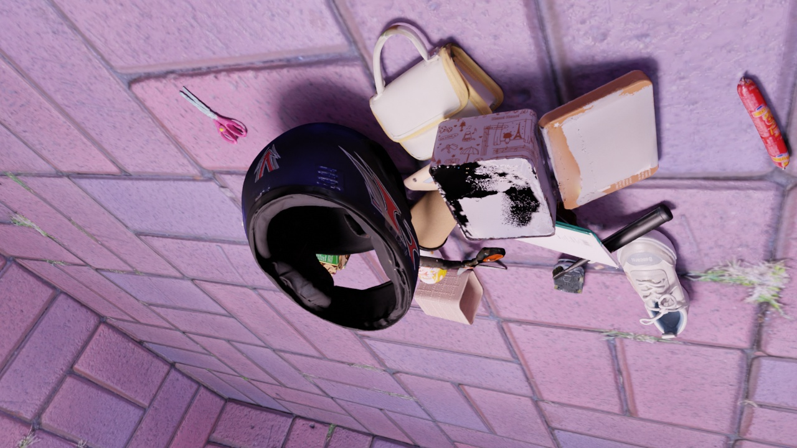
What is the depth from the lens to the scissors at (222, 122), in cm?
98.7
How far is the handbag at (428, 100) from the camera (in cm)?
75.8
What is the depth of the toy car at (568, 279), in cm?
103.4
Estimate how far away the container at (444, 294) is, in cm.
119.3
